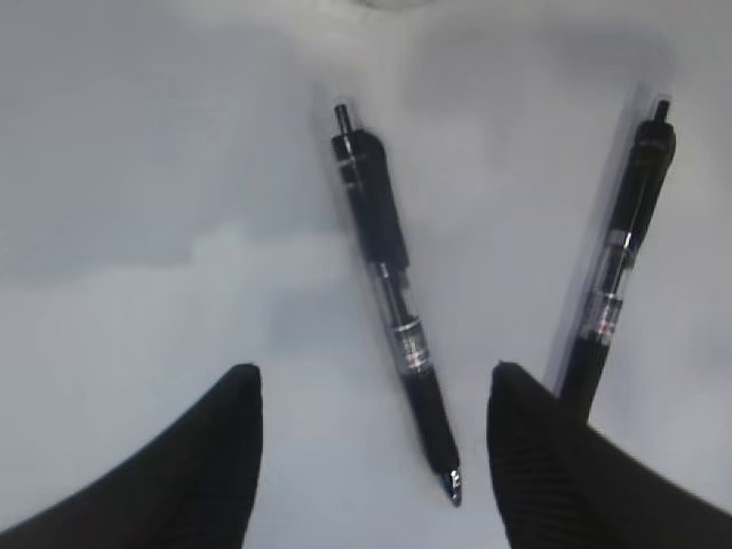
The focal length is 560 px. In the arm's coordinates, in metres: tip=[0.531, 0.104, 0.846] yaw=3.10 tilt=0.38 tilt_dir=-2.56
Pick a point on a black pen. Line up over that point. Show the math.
Black pen: pixel (357, 148)
Spot straight below the gripper: (309, 321)
Gap right in the picture ≈ 0.015 m
Gap up in the picture ≈ 0.057 m
Picture right, in the arm's axes = (cos(yaw), sin(yaw)) = (cos(3.10), sin(3.10)) = (-0.999, 0.042)
Picture up, in the arm's axes = (-sin(yaw), cos(yaw)) = (-0.042, -0.999)
Move = gap right × picture right + gap up × picture up = 0.015 × (-0.999, 0.042) + 0.057 × (-0.042, -0.999) = (-0.017, -0.056) m
New position = tip + move = (0.531, 0.104) + (-0.017, -0.056) = (0.514, 0.048) m
Distance to move = √((-0.017)² + (-0.056)²) = 0.059 m
Already lined up (within 0.02 m)? 0.059 ≥ 0.02, so no
